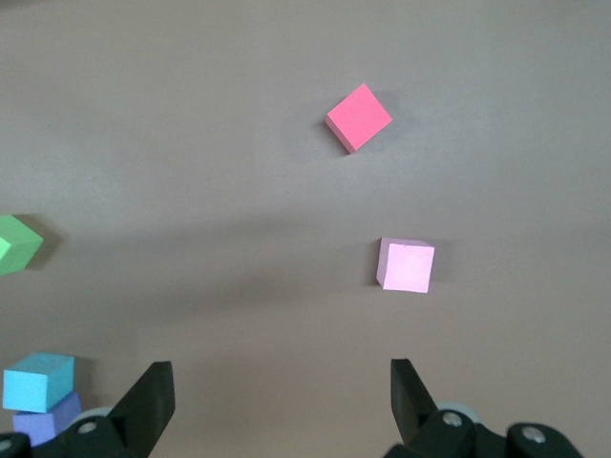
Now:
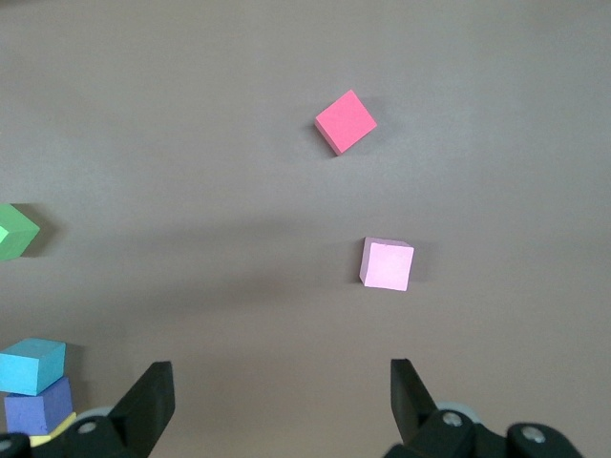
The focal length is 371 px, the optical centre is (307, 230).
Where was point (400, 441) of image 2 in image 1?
on the gripper
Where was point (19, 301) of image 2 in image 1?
[25, 314]
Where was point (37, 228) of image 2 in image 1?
[41, 239]
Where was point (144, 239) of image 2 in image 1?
[151, 247]
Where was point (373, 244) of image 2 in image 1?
[391, 245]
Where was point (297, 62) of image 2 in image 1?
[305, 57]
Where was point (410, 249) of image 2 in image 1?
[431, 249]
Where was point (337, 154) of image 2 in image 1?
[350, 151]
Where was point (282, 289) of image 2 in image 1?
[296, 294]
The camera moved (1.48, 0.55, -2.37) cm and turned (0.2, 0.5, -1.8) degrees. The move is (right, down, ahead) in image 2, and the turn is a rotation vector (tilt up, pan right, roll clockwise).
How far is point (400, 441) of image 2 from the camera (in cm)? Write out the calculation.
In image 1: it moves with the camera, so can't triangulate
Depth by eye ≈ 60.8 cm
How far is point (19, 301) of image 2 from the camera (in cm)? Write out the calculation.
In image 1: (25, 314)
Lens distortion: small
Corrected for the turn = (25, 314) rotated by (-0.2, -0.5, 1.8) degrees = (17, 307)
Parallax in y = 307 - 301 = 6 px, too small to triangulate
Depth by eye ≈ 59.2 cm
